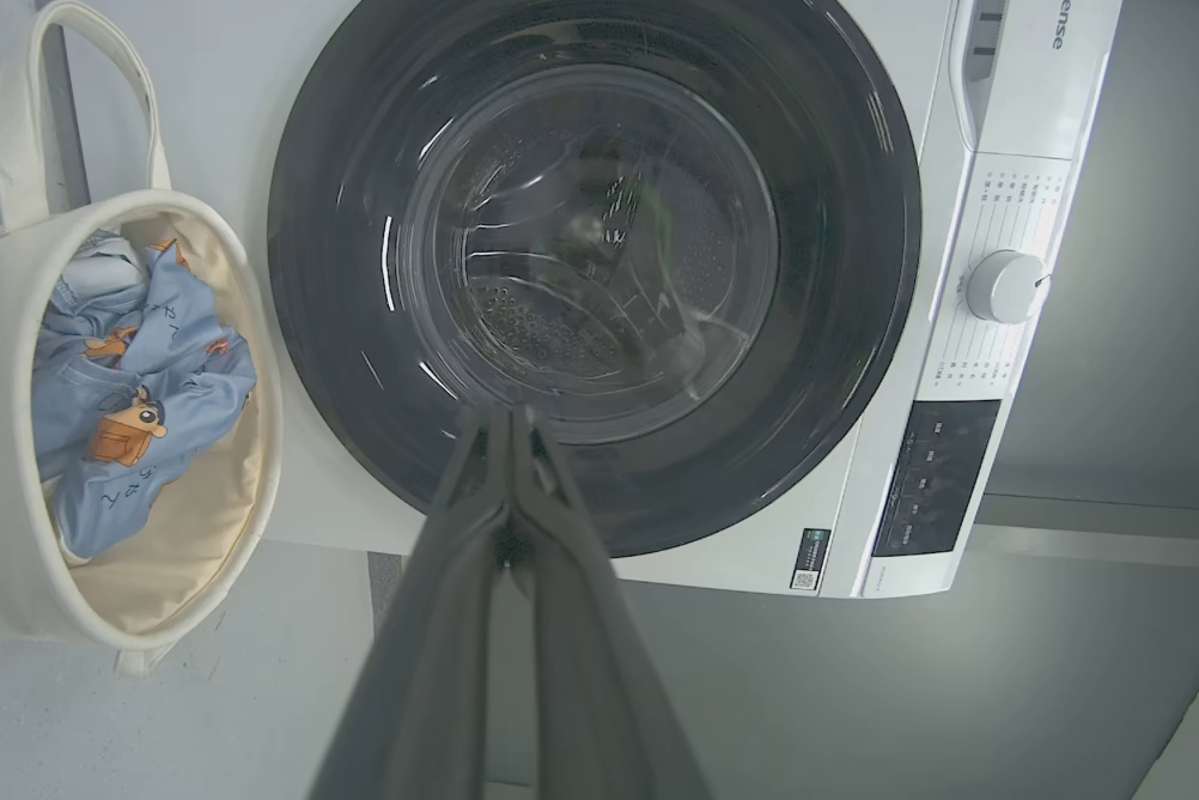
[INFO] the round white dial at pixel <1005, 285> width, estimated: 53 mm.
